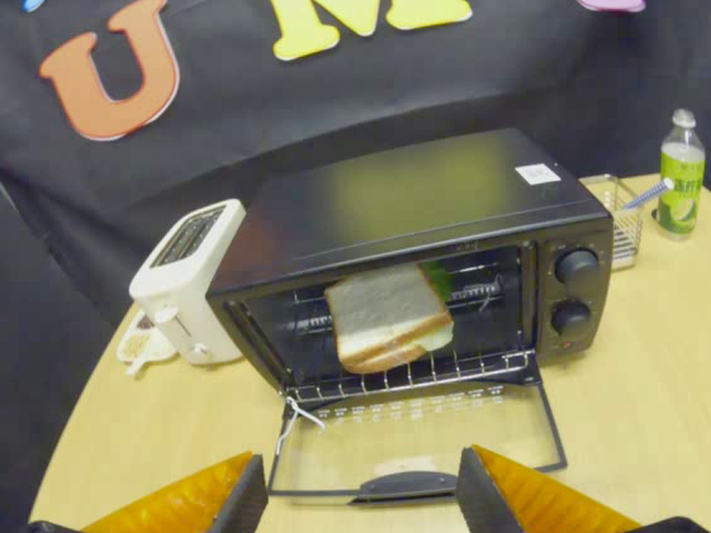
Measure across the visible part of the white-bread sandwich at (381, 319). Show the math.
Actual size ≈ 10.4 cm
Endpoints: (335, 331), (445, 304)
Apparent size = sqrt((445 - 335)^2 + (331 - 304)^2) = 113 px
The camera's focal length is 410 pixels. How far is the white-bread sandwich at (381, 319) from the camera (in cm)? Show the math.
Depth = focal length * actual size / apparent size = 410 * 10.4 / 113 = 37.7 cm
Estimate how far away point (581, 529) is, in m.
0.080
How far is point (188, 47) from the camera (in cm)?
53.2
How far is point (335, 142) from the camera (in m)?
0.660
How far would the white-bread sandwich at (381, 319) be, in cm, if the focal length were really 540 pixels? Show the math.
Depth = focal length * actual size / apparent size = 540 * 10.4 / 113 = 49.7 cm
